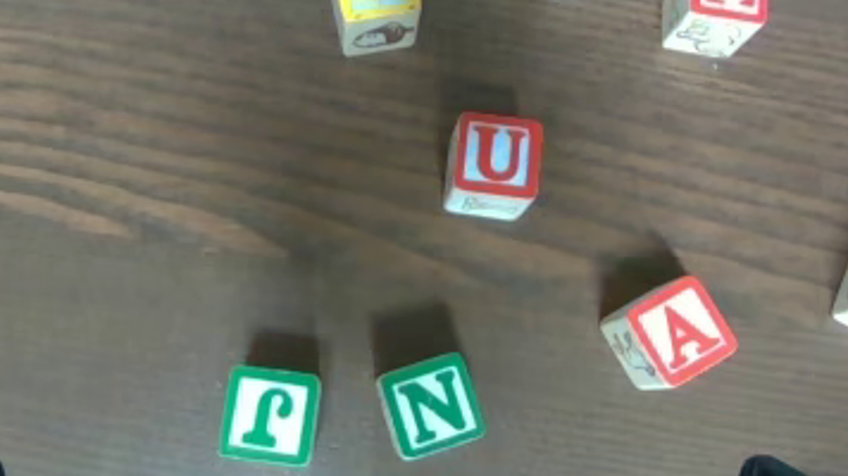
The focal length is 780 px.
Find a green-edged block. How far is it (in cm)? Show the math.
Position in the image: (429, 398)
Edges: (386, 421), (475, 393)
Apparent span = sqrt((475 - 386)**2 + (421 - 393)**2) = 93 px
Real span ~ 3.1 cm
Distance = focal length * real span / apparent span = 780 * 3.1 / 93 = 26.0 cm
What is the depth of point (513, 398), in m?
0.289
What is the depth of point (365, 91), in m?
0.317
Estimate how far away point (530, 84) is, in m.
0.319
